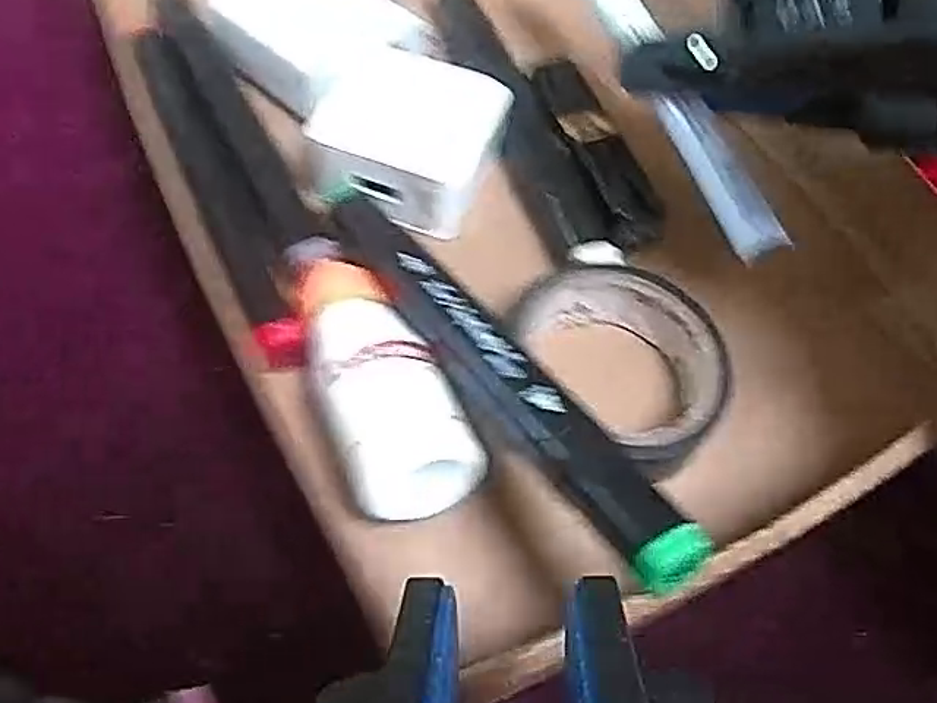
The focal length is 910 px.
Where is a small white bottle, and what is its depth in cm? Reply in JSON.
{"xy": [407, 447], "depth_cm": 18.8}
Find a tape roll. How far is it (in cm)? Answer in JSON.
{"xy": [636, 302], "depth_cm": 23.8}
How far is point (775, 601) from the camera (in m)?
0.214
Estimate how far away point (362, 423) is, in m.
0.193
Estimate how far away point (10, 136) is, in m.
0.255
